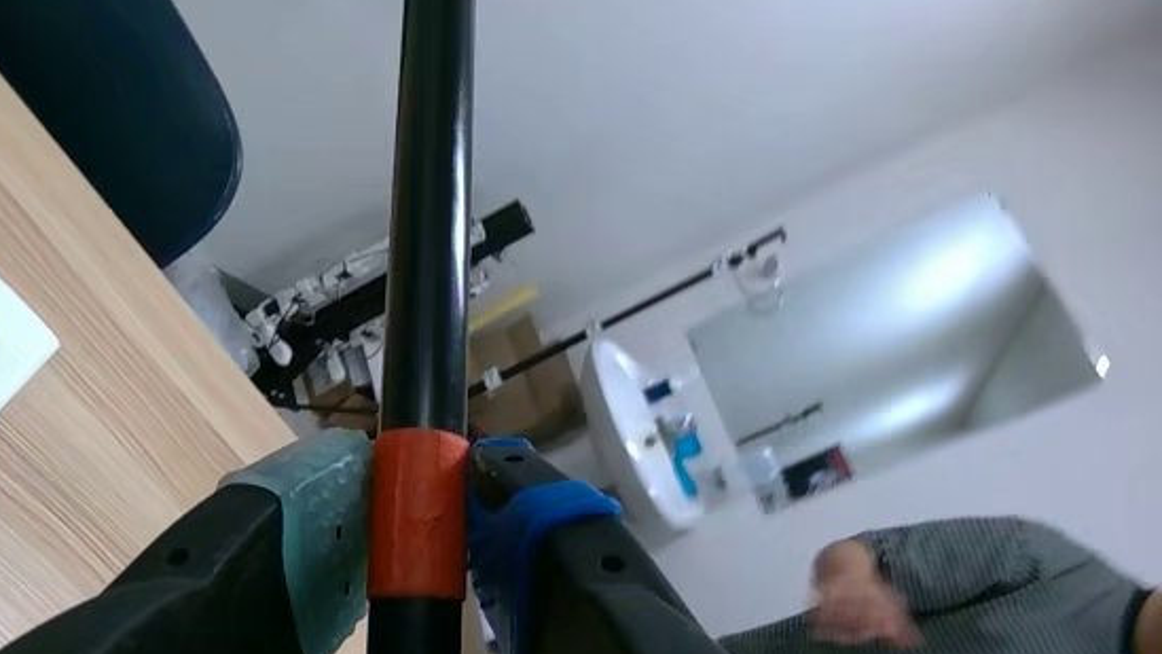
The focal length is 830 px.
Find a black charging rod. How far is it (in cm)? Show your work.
Pixel: (430, 212)
Endpoints: (373, 445), (466, 448)
Apparent span = √((466 - 373)² + (448 - 445)²) = 93 px
True span ≈ 1.3 cm
Distance from the camera = focal length · true span / apparent span = 830 · 1.3 / 93 = 11.6 cm
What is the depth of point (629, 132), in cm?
188.0
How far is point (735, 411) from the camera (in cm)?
238.7
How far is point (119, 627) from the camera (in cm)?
7.0
